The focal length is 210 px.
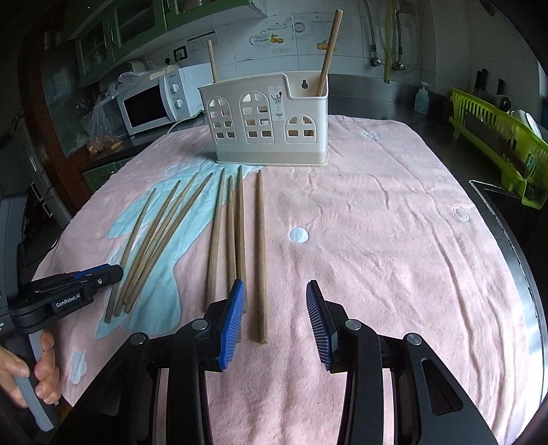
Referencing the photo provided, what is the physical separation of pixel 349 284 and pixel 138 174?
464 millimetres

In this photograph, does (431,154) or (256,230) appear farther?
(431,154)

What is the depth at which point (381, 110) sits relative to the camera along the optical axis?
0.781 meters

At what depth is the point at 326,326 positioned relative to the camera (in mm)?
80

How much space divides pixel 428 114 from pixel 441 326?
3.286ft

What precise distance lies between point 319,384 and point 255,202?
0.208 m

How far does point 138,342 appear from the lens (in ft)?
0.207

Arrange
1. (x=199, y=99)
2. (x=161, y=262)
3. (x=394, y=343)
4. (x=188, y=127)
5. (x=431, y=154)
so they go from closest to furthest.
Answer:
1. (x=394, y=343)
2. (x=161, y=262)
3. (x=431, y=154)
4. (x=188, y=127)
5. (x=199, y=99)

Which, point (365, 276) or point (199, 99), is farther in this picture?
point (199, 99)

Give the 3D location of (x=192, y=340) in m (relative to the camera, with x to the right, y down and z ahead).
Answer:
(-0.031, 0.041, 0.069)

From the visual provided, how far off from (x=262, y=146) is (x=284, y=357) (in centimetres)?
28.1

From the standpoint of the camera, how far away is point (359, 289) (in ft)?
0.529

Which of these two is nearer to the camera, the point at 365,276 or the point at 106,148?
the point at 365,276

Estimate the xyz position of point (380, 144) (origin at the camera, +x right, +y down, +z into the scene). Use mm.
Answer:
(211, -175, 353)

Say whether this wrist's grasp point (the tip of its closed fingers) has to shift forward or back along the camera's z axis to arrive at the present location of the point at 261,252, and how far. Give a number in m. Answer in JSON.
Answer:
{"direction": "forward", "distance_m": 0.069}

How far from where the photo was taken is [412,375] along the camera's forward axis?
47mm

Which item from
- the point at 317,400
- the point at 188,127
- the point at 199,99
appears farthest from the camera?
the point at 199,99

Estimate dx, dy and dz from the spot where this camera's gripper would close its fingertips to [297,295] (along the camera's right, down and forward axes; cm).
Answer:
(1.9, 1.4, 3.8)

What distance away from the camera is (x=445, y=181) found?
25.1 cm

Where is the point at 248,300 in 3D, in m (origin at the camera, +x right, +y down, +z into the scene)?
(-0.020, 0.056, 0.169)

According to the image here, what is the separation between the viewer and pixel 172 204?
0.930ft

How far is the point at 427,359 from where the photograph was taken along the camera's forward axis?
51mm

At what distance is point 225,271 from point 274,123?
0.697 ft

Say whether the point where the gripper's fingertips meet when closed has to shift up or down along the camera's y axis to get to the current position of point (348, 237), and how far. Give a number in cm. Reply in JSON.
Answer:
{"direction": "up", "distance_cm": 3.2}

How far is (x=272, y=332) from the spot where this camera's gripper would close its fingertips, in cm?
4.3

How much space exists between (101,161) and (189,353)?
3.870 feet

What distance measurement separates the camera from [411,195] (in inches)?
9.21
